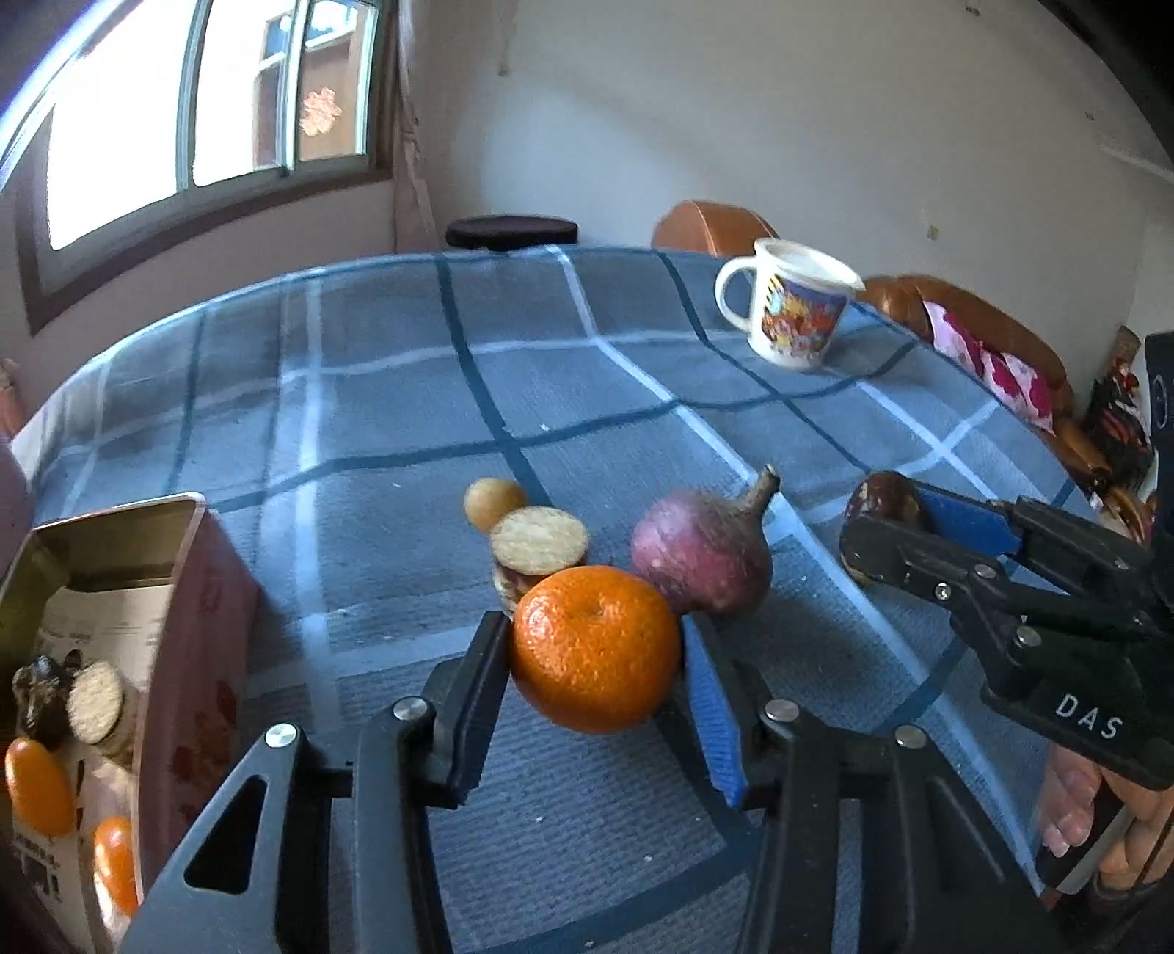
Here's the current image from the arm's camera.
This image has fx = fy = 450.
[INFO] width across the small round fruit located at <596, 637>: 1.7 inches
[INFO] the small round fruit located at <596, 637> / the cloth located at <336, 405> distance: 8.5 inches
